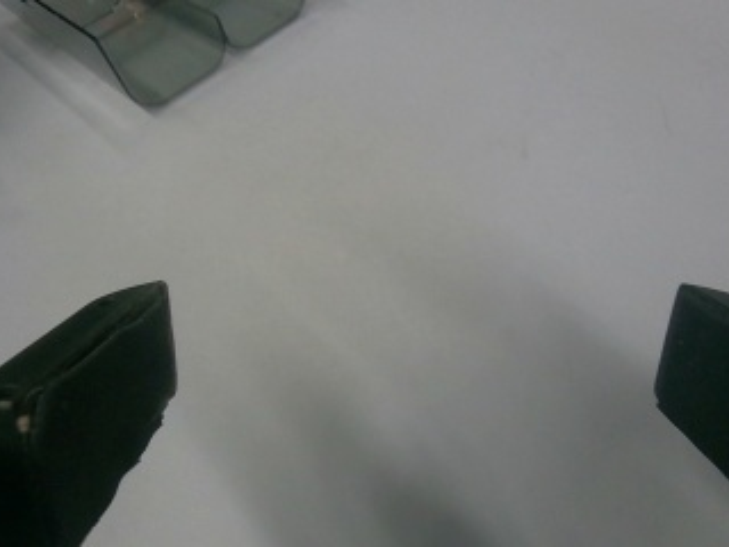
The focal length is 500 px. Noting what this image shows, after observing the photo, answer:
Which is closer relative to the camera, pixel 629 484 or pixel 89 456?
pixel 89 456

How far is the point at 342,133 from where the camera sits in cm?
23.1

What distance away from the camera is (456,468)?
0.144 m

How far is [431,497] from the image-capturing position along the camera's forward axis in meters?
0.140

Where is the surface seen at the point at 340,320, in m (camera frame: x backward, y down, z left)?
(-0.176, 0.017, 0.008)

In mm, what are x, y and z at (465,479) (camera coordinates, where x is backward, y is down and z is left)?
(-142, 59, -29)

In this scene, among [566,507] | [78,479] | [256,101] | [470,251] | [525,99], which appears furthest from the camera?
[256,101]

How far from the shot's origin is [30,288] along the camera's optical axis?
0.205 m

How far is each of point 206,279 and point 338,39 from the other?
0.528 feet

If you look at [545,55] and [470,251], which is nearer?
[470,251]

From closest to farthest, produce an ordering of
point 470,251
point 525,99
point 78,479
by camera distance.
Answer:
point 78,479
point 470,251
point 525,99

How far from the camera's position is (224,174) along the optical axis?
226 millimetres

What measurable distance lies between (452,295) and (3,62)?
32.8cm

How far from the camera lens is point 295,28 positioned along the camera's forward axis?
28.6 cm

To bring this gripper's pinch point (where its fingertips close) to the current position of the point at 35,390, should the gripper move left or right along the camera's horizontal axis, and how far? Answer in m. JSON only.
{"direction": "left", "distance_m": 0.047}

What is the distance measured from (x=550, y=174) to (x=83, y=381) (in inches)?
7.25

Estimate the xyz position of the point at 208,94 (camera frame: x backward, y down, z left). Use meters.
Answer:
(-0.262, -0.095, 0.083)

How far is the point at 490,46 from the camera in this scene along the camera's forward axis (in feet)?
0.825

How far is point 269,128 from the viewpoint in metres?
0.240

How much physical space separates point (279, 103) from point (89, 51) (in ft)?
0.326

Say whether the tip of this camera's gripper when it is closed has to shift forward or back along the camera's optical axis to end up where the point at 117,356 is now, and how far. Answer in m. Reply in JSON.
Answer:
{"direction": "back", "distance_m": 0.042}

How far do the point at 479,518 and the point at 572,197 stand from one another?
0.123 metres

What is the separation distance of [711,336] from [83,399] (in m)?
0.093

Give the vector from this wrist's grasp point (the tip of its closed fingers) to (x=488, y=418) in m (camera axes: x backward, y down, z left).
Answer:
(-0.038, 0.036, -0.029)

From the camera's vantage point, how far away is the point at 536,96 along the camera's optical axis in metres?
0.226

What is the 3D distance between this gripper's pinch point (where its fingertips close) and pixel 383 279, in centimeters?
7.1

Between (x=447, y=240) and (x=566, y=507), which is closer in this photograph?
(x=566, y=507)
